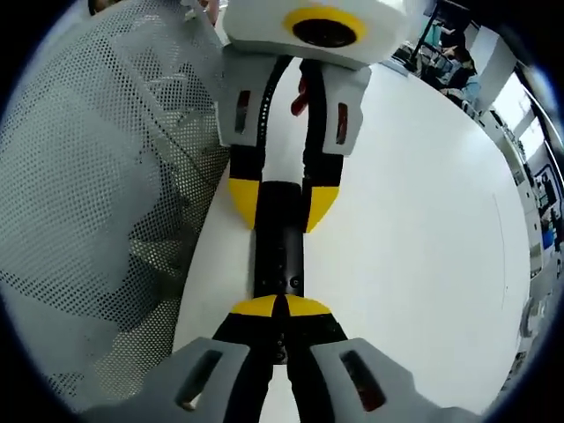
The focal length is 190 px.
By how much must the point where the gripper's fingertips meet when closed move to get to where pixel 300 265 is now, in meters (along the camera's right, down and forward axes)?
(0.005, -0.014, 0.010)

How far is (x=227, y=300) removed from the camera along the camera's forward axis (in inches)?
5.22

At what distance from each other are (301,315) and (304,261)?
0.231 ft

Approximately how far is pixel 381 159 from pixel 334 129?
0.434ft

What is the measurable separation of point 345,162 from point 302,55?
0.14 m

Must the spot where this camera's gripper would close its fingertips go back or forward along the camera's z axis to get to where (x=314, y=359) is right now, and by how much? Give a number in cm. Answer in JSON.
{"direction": "back", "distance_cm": 8.1}

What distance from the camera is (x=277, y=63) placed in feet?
0.27

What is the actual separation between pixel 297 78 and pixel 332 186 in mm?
252

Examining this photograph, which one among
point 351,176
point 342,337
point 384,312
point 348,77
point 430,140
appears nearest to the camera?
point 342,337

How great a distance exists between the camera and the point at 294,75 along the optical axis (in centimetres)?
26.5

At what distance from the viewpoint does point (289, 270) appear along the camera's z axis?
0.13 m

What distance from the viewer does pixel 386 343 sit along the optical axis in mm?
120

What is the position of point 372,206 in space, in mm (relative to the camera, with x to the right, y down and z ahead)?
(94, -5, 173)

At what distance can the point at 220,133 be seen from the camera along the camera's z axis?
0.10 m

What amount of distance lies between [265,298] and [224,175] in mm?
123

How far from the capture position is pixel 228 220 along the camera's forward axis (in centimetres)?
15.8

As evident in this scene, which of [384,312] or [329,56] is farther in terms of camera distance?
[384,312]

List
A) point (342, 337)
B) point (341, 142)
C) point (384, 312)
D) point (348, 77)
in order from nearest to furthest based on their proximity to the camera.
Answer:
point (342, 337), point (348, 77), point (341, 142), point (384, 312)

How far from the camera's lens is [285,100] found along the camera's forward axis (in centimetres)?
22.9

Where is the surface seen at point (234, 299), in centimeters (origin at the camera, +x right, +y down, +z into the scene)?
(-3.6, 7.0, 13.4)

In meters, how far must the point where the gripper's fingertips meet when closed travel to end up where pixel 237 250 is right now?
0.06

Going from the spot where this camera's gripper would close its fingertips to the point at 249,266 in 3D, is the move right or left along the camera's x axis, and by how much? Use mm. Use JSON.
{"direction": "left", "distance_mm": 36}

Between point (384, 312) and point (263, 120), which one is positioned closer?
point (263, 120)

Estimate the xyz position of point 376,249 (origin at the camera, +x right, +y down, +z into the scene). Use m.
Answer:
(0.091, 0.036, 0.156)

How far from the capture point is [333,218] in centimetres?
16.5

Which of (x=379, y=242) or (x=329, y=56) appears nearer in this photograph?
(x=329, y=56)

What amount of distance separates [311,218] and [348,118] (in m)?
0.08
